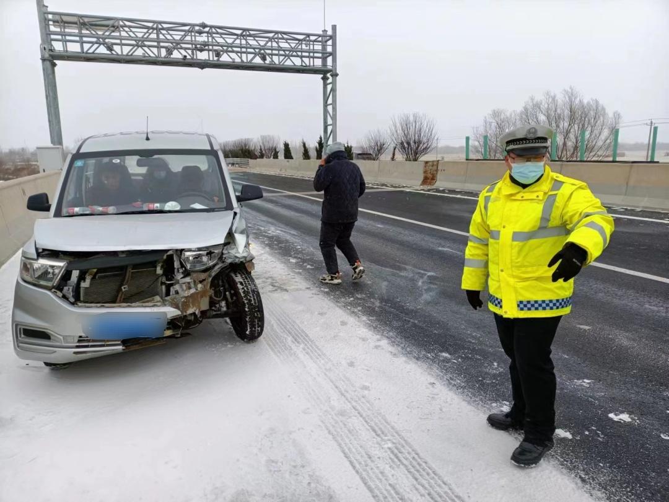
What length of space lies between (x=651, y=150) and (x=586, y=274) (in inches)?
646

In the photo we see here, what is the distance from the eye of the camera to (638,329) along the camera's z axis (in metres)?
4.51

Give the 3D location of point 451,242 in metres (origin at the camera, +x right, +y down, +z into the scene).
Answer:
(2.10, -0.15, 8.54)

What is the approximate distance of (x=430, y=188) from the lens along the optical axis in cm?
1838

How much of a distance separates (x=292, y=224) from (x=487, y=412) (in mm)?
8275

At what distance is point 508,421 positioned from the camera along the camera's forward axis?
9.83 feet

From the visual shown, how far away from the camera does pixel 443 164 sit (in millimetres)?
18750

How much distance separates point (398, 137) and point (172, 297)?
156 feet

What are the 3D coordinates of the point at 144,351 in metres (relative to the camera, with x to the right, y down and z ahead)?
(-1.67, 0.88, 4.18)

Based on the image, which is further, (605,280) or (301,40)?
(301,40)

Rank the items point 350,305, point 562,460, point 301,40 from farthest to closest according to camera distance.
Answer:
point 301,40, point 350,305, point 562,460

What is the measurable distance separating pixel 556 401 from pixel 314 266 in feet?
14.3

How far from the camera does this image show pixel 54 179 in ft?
42.7

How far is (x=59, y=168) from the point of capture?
17.6 meters

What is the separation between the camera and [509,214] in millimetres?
2602

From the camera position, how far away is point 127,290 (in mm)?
3545

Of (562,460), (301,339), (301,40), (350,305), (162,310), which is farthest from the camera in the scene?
(301,40)

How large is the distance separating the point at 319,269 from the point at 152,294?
11.7 ft

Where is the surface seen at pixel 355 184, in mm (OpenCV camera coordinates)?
(270, -858, 6215)

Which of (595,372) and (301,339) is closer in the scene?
(595,372)

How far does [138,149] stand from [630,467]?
4.92 m

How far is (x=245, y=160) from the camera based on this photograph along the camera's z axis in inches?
1854
